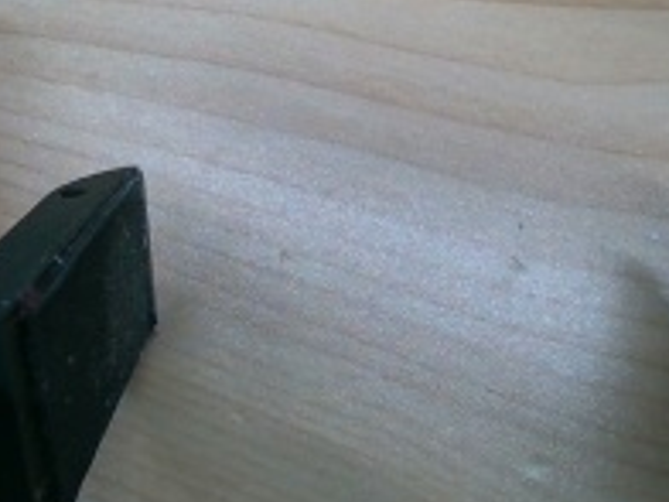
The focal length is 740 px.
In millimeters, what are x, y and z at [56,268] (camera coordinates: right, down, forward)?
(-25, 1, 69)

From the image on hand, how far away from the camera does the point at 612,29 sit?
123mm

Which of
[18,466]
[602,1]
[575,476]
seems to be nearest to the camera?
[18,466]

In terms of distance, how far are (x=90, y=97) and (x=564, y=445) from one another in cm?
8.9

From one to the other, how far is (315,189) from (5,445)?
0.197 ft

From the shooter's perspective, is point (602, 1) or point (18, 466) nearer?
point (18, 466)

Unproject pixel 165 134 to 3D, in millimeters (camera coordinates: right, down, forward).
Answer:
(-27, -19, 117)

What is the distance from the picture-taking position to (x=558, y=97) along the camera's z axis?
11.8 centimetres

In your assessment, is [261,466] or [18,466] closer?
[18,466]

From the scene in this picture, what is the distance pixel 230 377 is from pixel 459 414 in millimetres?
31

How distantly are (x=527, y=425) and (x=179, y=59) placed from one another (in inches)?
3.10

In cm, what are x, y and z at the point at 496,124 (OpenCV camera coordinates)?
(2.6, -2.0, 11.7)

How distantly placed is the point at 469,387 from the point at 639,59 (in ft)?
0.21

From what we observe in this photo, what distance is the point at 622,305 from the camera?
4.12 inches

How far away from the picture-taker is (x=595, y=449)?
0.10 metres

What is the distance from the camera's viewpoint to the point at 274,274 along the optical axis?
10.8 cm

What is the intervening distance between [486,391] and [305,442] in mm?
25

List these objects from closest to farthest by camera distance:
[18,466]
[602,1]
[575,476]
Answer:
[18,466] → [575,476] → [602,1]

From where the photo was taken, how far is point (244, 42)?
12.4 cm

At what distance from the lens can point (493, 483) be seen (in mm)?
96

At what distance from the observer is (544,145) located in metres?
0.12

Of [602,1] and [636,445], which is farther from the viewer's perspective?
[602,1]

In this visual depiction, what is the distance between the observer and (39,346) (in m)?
0.06
